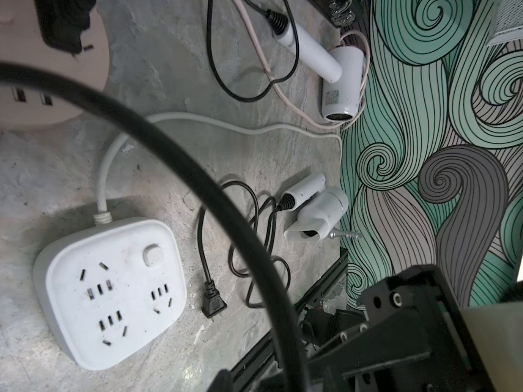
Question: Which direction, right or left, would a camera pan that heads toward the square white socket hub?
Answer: left

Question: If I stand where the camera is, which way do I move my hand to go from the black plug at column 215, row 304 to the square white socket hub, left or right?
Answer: left

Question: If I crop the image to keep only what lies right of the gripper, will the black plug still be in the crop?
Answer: no

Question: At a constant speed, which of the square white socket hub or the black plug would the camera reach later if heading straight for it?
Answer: the black plug

